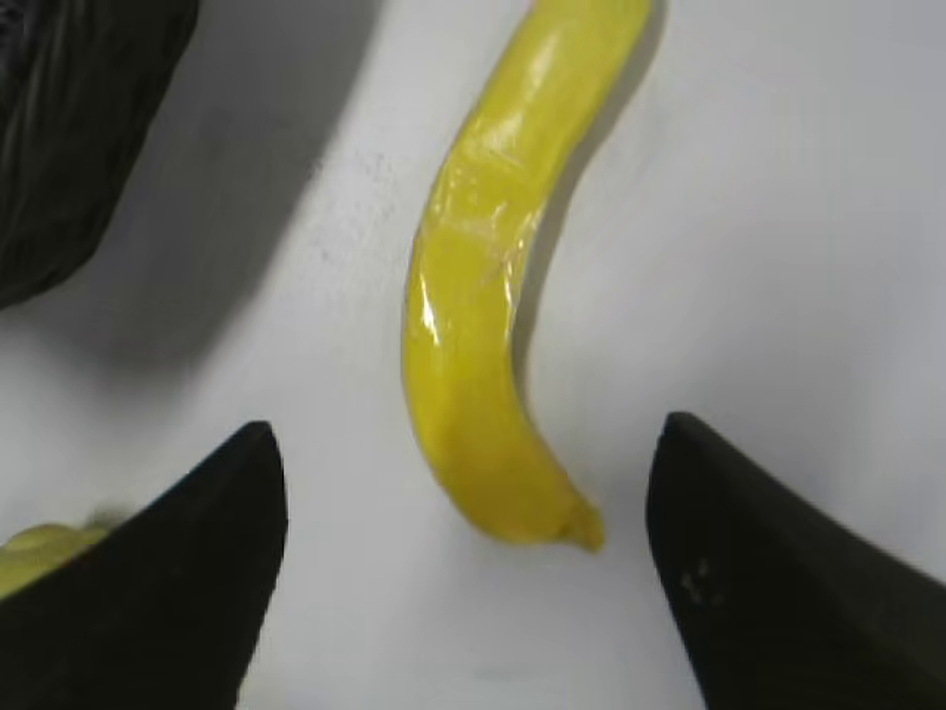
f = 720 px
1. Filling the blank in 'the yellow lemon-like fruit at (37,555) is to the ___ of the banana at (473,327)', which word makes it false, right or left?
Right
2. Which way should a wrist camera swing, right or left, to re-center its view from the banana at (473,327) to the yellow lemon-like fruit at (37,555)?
Left
